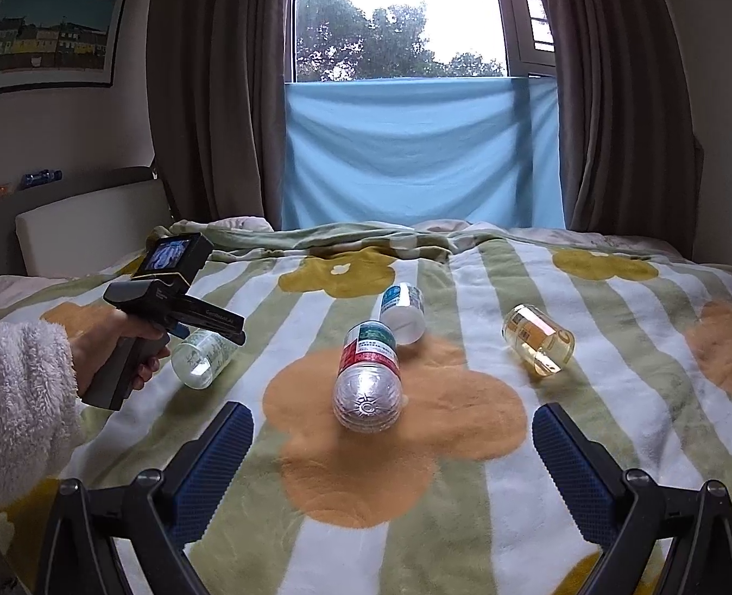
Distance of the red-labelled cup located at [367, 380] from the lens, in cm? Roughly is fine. 29 centimeters
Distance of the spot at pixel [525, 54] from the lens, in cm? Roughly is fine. 91 centimeters
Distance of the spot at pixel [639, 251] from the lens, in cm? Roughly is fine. 70 centimeters
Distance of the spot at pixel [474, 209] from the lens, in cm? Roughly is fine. 117 centimeters
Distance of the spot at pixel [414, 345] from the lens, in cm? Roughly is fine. 43 centimeters
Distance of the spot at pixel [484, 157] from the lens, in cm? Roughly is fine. 109 centimeters
